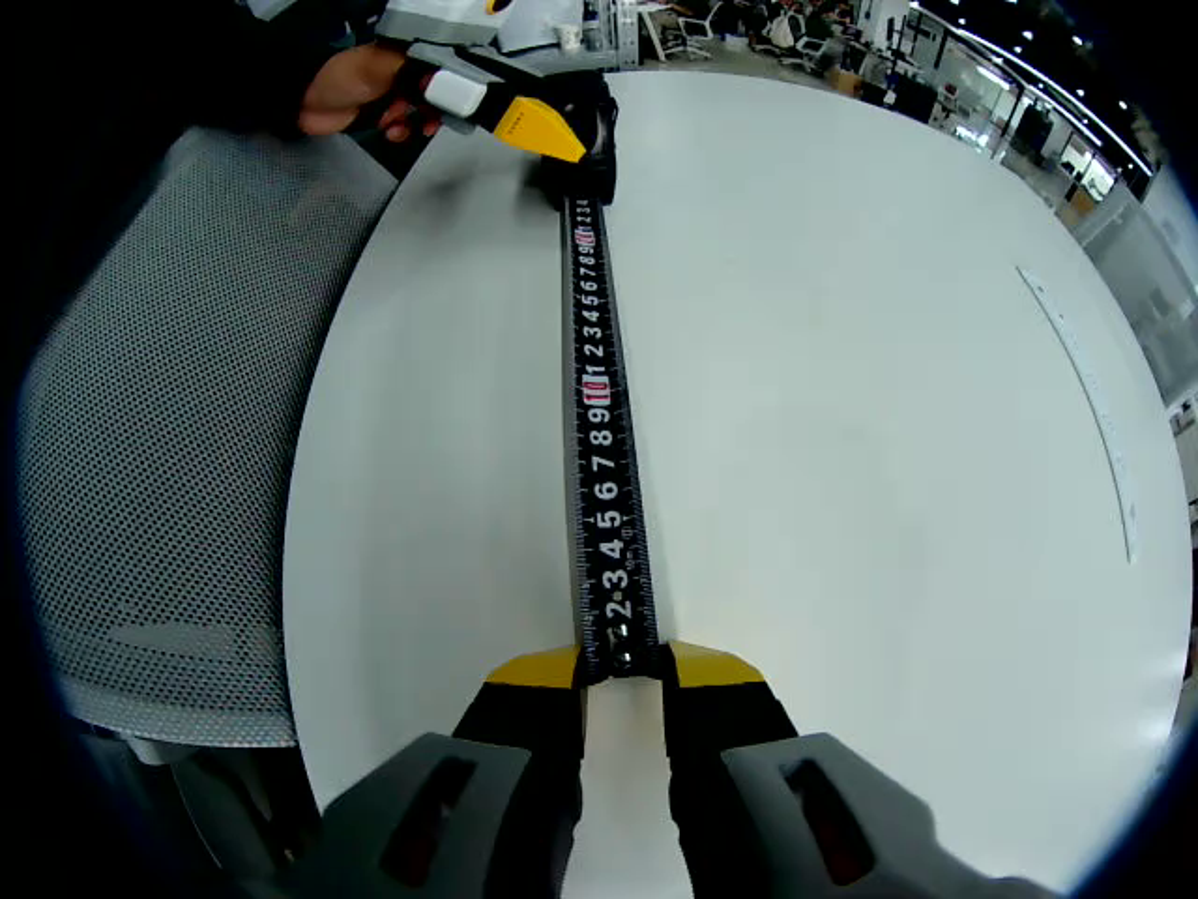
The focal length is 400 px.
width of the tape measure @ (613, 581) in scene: 22 millimetres
